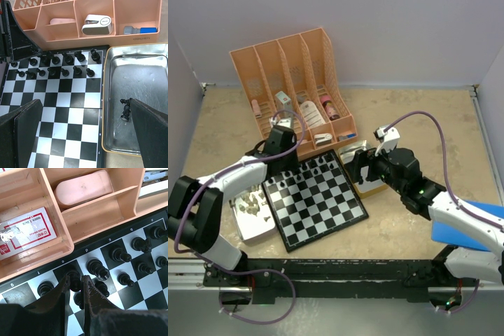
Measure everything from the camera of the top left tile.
Is the metal tray at (x=146, y=70) beyond where the jaws end up after a 9 centimeters advance along their pointing direction? Answer yes or no.
Answer:
Yes.
The gripper must shift which way to line up with the metal tray at (x=146, y=70), left or right?
Answer:
Hmm, right.
